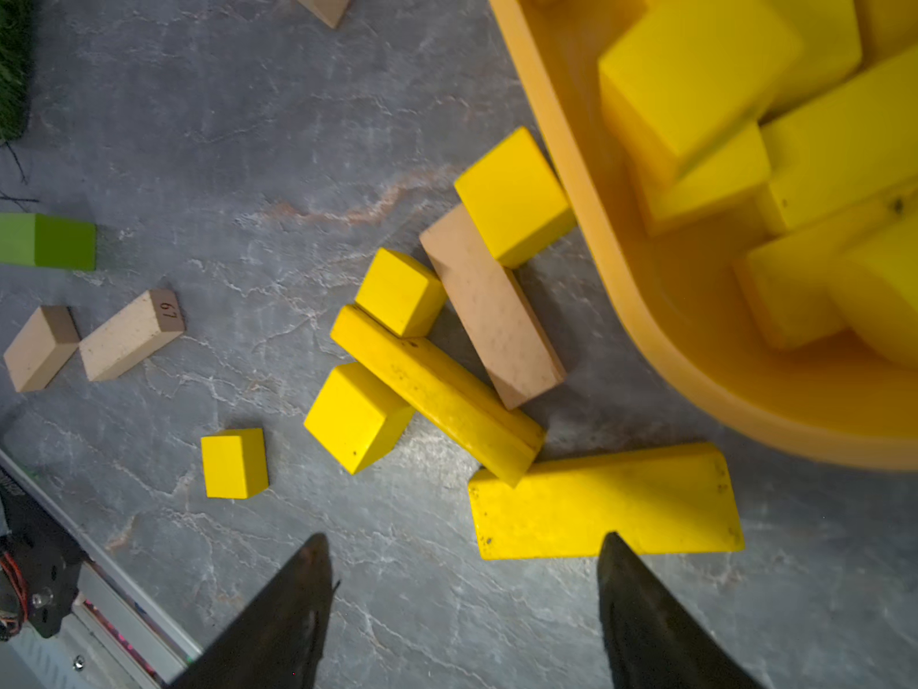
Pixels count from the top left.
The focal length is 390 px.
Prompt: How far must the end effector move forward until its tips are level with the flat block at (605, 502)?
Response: approx. 3.7 centimetres

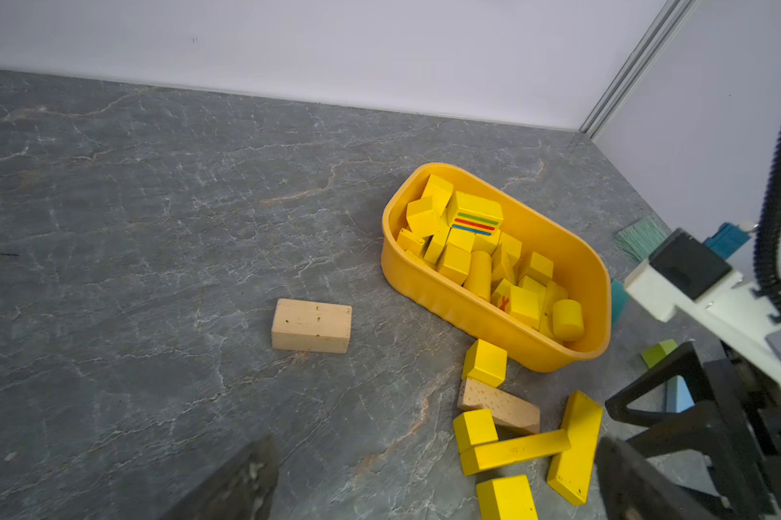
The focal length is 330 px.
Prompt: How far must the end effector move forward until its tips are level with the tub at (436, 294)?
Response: approx. 20.5 centimetres

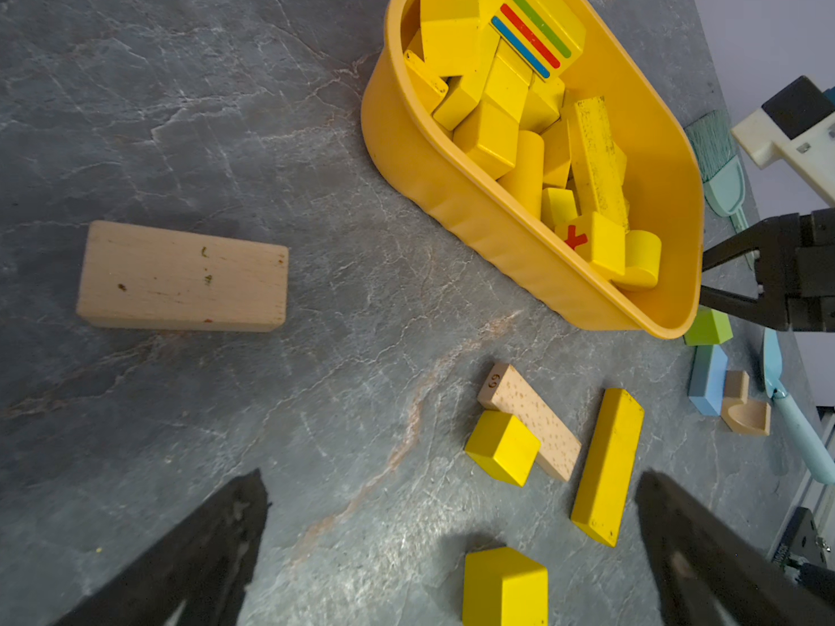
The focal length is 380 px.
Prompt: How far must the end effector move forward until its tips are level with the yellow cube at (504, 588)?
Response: approx. 3.4 centimetres

